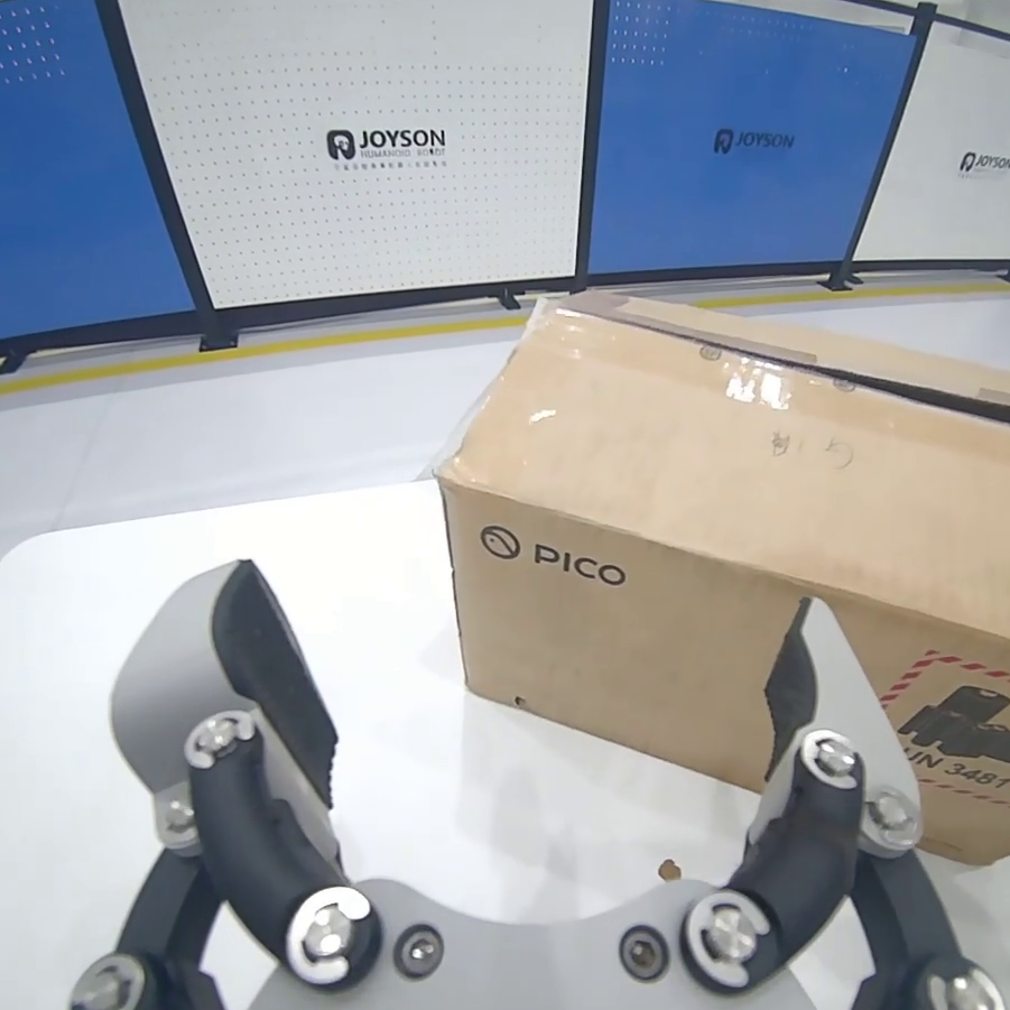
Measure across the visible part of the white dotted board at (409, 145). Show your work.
True size: about 143.9 cm
Opposite edges: (161, 145), (582, 145)
Size in the image = 582 - 161 = 421 px
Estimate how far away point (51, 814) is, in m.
0.282
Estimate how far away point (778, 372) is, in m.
0.233
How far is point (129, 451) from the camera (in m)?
1.578
